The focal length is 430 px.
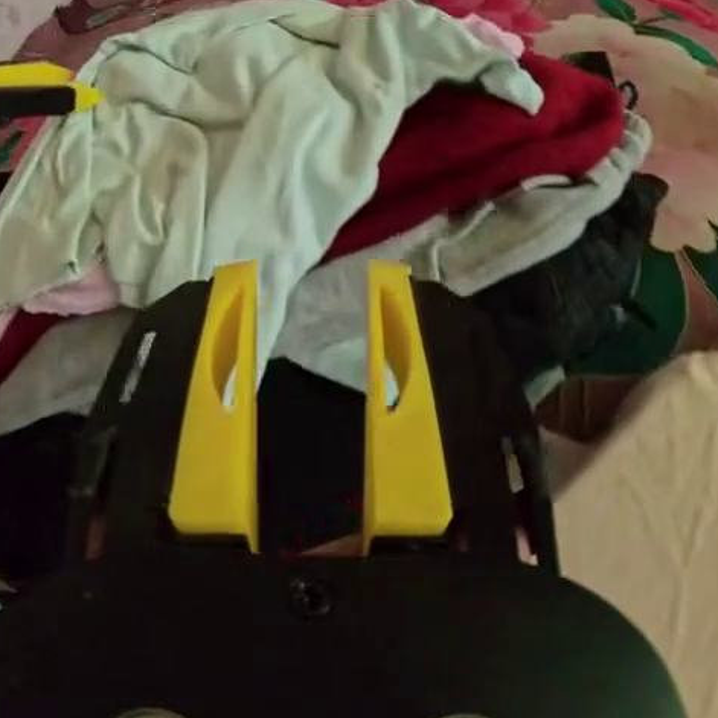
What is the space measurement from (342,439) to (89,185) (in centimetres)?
24.6

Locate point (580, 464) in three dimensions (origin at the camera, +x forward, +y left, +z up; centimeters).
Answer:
(29.7, -16.3, -8.2)

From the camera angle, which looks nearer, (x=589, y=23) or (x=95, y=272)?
(x=95, y=272)

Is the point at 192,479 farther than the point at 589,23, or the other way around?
the point at 589,23

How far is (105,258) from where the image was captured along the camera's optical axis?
231 millimetres

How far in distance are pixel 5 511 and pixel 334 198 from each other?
36.2 cm

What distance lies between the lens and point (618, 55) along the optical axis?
61.4cm

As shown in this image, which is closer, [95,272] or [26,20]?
[95,272]

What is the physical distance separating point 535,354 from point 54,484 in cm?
34.2

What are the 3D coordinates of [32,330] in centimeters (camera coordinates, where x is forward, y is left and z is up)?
(25.8, 24.0, 1.1)

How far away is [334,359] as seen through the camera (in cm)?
25.9

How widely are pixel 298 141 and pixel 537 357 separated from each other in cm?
19.3

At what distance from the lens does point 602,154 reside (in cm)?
24.3

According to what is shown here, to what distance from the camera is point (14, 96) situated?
0.20m

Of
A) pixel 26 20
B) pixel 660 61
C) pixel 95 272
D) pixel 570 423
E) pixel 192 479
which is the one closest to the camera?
pixel 192 479

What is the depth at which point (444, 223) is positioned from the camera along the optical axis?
256mm

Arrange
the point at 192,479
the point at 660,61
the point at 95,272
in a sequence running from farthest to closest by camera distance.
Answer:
the point at 660,61, the point at 95,272, the point at 192,479

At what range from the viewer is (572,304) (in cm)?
24.9

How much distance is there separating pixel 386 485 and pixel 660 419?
1.029 feet

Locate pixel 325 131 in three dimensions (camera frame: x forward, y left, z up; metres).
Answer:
(0.232, 0.018, 0.136)

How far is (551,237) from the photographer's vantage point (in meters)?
0.24

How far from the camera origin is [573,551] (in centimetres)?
26.7

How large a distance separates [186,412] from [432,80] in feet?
0.84
